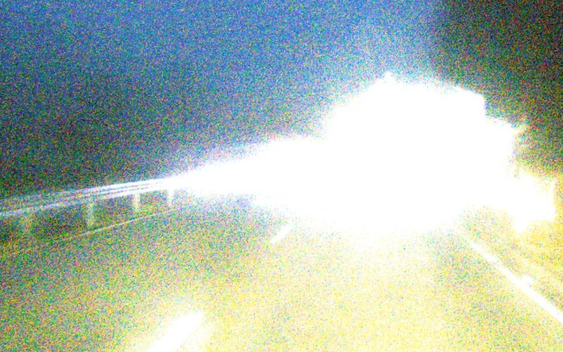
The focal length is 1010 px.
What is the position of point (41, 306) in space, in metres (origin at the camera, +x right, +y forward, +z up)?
(-2.29, 9.98, -1.19)

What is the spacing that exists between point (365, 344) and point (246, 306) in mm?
2316

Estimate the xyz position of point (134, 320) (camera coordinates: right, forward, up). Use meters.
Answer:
(-1.29, 9.11, -1.22)

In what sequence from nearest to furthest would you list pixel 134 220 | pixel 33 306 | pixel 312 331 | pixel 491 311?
pixel 312 331 < pixel 491 311 < pixel 33 306 < pixel 134 220

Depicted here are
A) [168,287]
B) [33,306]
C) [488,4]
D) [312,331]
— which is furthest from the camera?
[488,4]

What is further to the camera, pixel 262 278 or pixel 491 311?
pixel 262 278

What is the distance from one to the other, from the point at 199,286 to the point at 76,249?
5276 mm

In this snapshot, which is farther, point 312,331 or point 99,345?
point 312,331

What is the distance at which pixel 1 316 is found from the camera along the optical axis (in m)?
9.43

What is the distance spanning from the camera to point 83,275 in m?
12.3

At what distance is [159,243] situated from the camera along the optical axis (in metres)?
16.7

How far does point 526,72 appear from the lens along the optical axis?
2563 cm

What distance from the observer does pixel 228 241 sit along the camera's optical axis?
17.1 meters

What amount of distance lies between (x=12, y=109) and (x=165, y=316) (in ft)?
173

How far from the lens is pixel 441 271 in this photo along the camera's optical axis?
507 inches

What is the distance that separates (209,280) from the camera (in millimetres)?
11913

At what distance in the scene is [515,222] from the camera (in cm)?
1825

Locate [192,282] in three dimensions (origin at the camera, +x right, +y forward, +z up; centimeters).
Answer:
(-99, 1145, -114)

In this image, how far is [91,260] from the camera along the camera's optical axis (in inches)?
551

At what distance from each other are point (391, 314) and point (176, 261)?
545 cm

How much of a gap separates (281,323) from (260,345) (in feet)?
3.47

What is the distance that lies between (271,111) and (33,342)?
5463 centimetres

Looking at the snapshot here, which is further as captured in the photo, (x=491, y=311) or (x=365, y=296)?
(x=365, y=296)
